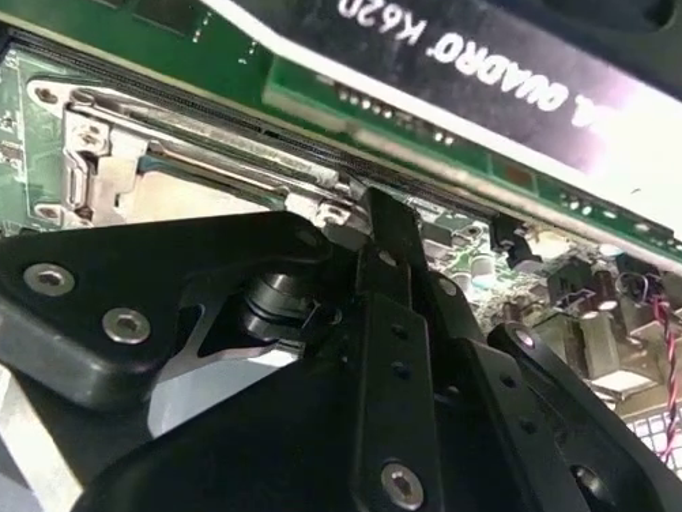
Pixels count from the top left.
The front-to-back separation from the graphics card located at (524, 45) back to the surface at (266, 158) is 112 mm.
The surface at (601, 341) lies at roughly 194 mm from the camera.
Looking at the surface at (629, 358) and the surface at (143, 366), the one further back is the surface at (629, 358).
